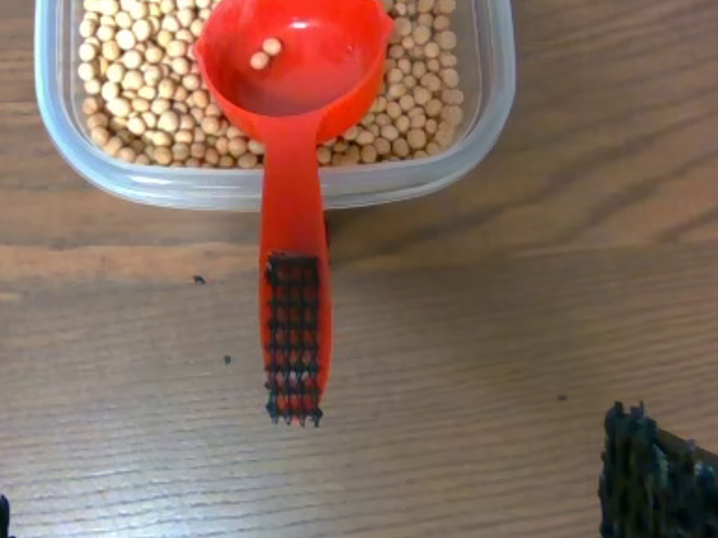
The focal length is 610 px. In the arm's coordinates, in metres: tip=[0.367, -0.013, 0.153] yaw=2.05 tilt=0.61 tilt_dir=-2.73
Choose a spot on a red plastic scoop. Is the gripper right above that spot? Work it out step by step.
Red plastic scoop: at (283, 101)
Where the gripper would land: (263, 427)
Gap right in the image: about 0.005 m
Gap up in the image: about 0.122 m
Image right, in the arm's axes = (cos(yaw), sin(yaw)) = (cos(2.05), sin(2.05)) = (-0.461, 0.887)
Image up, in the arm's axes = (-sin(yaw), cos(yaw)) = (-0.887, -0.461)
Move = gap right * image right + gap up * image up = 0.005 * (-0.461, 0.887) + 0.122 * (-0.887, -0.461) = (-0.111, -0.052) m
Goal = tip + move = (0.367, -0.013) + (-0.111, -0.052) = (0.256, -0.065) m
Length of the move = sqrt((-0.111)^2 + (-0.052)^2) = 0.123 m
Lined up (within 0.02 m)? 0.123 >= 0.02, so no
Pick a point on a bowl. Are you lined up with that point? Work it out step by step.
Bowl: at (384, 183)
Where the gripper would land: (263, 427)
Gap right in the image: about 0.037 m
Gap up in the image: about 0.082 m
Image right, in the arm's axes = (cos(yaw), sin(yaw)) = (cos(2.05), sin(2.05)) = (-0.461, 0.887)
Image up, in the arm's axes = (-sin(yaw), cos(yaw)) = (-0.887, -0.461)
Move = gap right * image right + gap up * image up = 0.037 * (-0.461, 0.887) + 0.082 * (-0.887, -0.461) = (-0.090, -0.005) m
Goal = tip + move = (0.367, -0.013) + (-0.090, -0.005) = (0.277, -0.018) m
Length of the move = sqrt((-0.090)^2 + (-0.005)^2) = 0.090 m
Lined up (within 0.02 m)? 0.090 >= 0.02, so no
